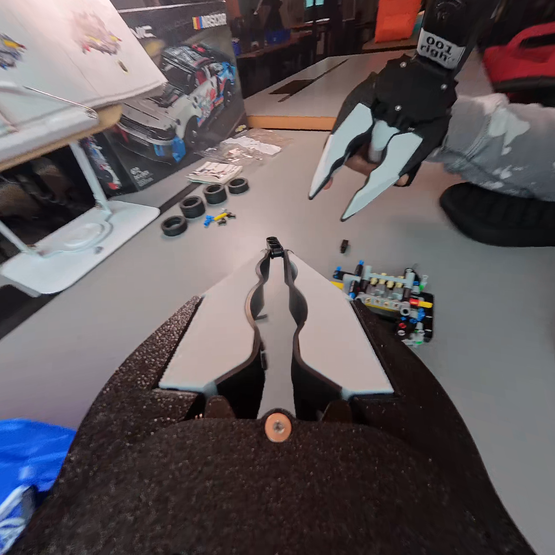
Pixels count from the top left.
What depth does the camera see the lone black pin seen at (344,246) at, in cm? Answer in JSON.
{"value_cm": 31.6}
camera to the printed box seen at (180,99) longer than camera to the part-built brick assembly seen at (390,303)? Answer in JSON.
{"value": true}
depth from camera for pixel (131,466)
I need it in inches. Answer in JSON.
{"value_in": 1.8}
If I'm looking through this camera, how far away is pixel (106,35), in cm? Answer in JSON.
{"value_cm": 35.9}
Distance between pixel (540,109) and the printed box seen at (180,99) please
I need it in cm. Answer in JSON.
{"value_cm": 60.7}
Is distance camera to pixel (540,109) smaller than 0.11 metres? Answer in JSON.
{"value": false}
